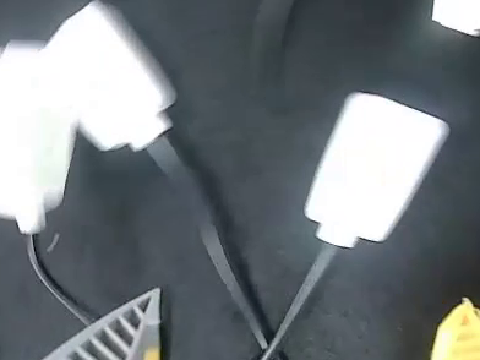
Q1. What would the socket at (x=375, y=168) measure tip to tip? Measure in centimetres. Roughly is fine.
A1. 6 centimetres

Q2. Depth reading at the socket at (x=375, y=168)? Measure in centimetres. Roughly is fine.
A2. 22 centimetres

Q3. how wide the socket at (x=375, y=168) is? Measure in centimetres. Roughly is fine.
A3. 4 centimetres

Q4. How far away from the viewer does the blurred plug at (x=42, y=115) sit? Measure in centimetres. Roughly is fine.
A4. 23 centimetres

